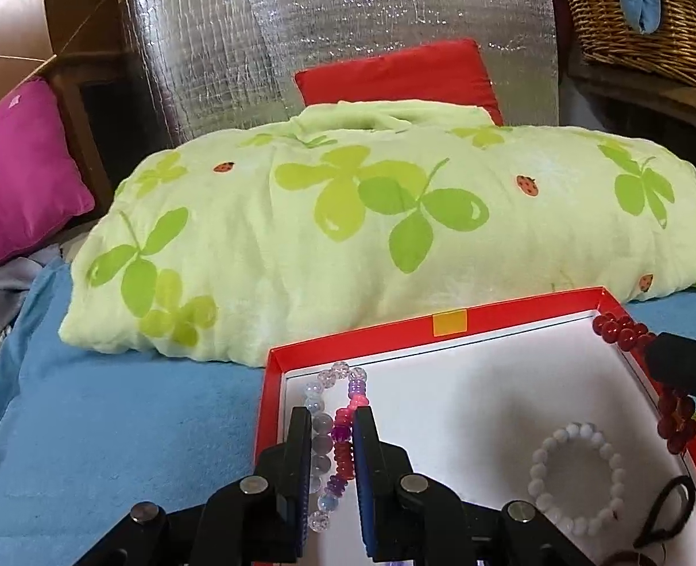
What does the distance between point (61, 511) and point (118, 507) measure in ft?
0.209

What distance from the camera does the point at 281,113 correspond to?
29.69 inches

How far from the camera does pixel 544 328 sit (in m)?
0.236

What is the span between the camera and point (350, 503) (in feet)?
0.531

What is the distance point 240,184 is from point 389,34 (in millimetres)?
641

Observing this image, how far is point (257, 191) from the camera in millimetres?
257

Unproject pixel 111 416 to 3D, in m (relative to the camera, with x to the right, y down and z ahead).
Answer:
(-0.203, 0.109, 0.237)

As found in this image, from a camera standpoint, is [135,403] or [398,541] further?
[135,403]

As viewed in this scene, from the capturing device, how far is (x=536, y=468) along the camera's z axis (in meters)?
0.149

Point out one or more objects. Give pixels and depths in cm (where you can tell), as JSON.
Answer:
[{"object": "white beaded bracelet", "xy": [577, 476]}, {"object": "blue blanket", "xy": [109, 450], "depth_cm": 20.7}, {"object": "red tray", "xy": [448, 323], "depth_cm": 23.7}, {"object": "green clover-print pillow", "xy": [385, 231], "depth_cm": 23.6}, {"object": "black looped hair tie", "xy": [669, 513]}]

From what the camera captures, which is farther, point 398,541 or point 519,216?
point 519,216

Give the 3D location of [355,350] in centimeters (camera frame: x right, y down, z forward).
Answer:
(0.5, 4.6, 23.9)

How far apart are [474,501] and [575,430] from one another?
0.252 feet

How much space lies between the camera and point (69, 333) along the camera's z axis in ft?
0.780

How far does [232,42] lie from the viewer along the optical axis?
2.097 feet

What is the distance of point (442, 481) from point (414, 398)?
6.0 cm

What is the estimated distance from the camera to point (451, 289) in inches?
9.67

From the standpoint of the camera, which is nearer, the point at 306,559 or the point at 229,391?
the point at 306,559
